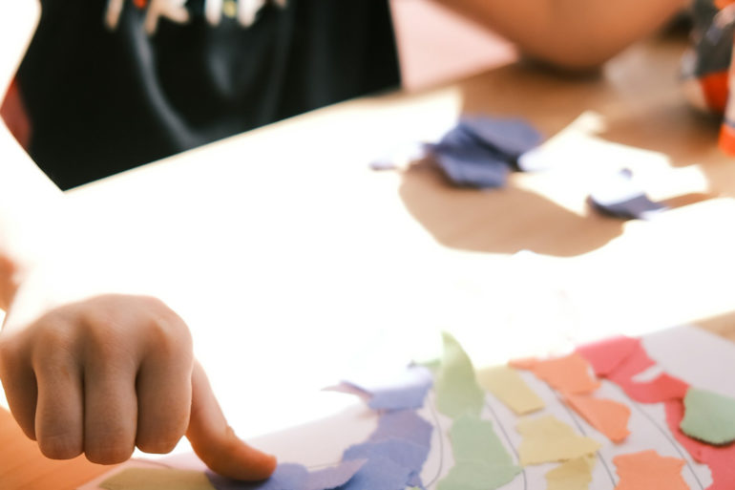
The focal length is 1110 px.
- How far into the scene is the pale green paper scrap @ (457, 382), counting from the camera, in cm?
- ~38 centimeters.
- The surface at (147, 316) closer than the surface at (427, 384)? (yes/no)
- Yes.
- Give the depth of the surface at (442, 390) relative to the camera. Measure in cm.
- ~38 centimeters.
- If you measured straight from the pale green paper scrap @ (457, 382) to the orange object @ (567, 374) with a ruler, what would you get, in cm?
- ~4 centimeters.
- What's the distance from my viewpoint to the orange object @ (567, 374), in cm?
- ~38 centimeters.
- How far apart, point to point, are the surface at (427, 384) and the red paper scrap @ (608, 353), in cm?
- ~6 centimeters.
